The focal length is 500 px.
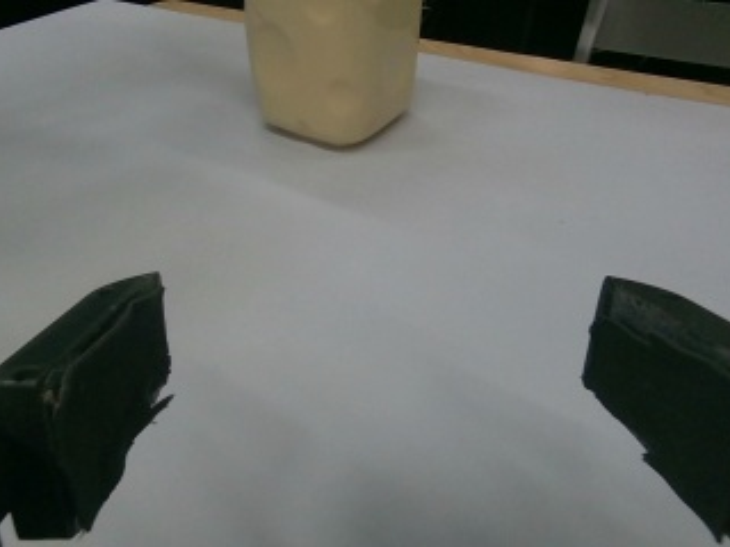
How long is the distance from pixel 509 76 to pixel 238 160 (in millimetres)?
223

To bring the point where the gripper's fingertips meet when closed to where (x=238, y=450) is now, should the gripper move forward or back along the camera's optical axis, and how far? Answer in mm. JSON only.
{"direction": "forward", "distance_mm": 42}

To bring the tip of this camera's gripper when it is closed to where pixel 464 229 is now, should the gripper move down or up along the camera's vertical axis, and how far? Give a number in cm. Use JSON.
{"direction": "up", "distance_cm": 2.8}

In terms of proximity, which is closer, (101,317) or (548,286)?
(101,317)

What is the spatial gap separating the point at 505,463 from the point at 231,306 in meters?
0.117

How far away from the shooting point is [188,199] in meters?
0.259

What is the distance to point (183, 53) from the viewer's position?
0.431 meters

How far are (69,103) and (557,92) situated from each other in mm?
357

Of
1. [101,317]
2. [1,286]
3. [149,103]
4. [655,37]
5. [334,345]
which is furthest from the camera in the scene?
[655,37]

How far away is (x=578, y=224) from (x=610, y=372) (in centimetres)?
17.0

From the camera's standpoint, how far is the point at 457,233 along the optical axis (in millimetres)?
238

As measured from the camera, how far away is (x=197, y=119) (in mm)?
330

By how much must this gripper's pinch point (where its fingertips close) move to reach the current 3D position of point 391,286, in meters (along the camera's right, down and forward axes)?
(0.011, -0.001, 0.099)

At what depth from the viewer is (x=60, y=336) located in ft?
0.210

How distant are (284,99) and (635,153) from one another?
0.672 ft

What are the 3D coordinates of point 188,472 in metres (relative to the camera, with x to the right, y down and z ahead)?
(-0.055, 0.062, 0.149)

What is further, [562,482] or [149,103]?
[149,103]

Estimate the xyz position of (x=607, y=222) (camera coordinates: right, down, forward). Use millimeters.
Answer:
(115, -25, 246)

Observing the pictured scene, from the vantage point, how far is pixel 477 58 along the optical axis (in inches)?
18.33

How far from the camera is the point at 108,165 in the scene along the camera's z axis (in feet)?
0.936

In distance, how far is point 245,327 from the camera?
19.3cm

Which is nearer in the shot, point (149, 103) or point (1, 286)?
point (1, 286)

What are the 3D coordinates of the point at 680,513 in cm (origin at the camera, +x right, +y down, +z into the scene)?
(8.8, 6.7, 14.5)

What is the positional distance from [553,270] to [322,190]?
0.121 m

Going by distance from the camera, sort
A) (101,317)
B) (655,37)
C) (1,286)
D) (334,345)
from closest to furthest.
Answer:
(101,317) → (334,345) → (1,286) → (655,37)

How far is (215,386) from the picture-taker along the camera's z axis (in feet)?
0.564

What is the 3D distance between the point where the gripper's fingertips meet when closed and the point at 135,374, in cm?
5.3
